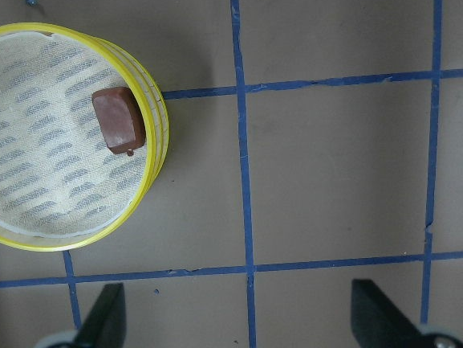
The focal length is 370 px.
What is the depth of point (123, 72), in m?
0.336
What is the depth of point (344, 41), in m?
0.438
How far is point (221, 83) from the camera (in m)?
0.456
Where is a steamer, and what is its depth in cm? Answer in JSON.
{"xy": [155, 135], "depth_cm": 36.5}
